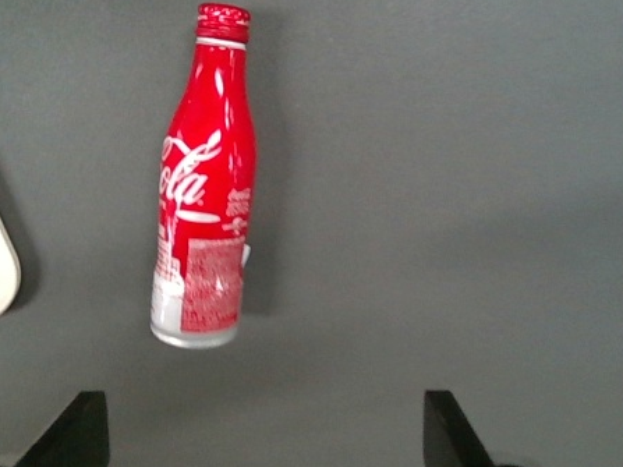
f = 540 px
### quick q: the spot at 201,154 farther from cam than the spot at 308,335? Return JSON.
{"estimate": false}

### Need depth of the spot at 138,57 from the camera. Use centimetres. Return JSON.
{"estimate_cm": 30.7}

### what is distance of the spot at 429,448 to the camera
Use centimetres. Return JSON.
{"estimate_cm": 13.3}

